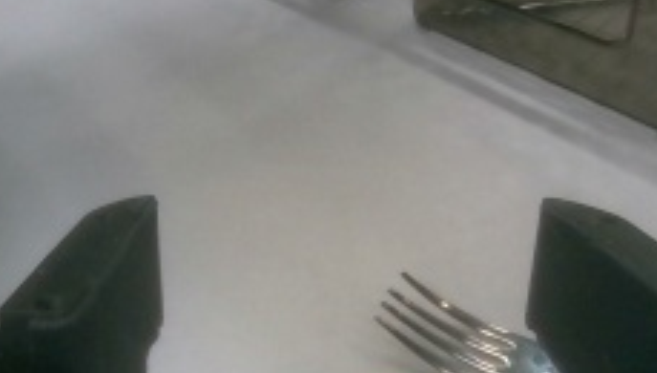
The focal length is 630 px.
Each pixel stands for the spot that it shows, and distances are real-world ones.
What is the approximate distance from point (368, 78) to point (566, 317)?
0.23 meters

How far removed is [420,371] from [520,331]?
0.116ft

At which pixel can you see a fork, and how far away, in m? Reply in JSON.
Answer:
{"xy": [451, 331], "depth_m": 0.207}

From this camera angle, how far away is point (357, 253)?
235 millimetres

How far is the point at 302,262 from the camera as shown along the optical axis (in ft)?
0.77

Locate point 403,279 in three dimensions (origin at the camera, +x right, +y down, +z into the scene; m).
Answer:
(0.026, 0.033, 0.224)

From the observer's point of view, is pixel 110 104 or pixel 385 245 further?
pixel 110 104

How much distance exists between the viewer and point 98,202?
27.5 centimetres

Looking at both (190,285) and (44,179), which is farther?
(44,179)

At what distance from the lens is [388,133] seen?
27.8cm

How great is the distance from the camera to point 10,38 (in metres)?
0.39

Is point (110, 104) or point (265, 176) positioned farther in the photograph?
point (110, 104)

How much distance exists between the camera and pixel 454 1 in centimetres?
29.8

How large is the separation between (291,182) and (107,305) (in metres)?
0.19

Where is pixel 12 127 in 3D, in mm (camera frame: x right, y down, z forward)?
(-169, -31, 324)

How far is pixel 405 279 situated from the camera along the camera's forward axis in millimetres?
206

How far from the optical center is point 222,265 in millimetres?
240

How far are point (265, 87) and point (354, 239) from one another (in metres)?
0.11
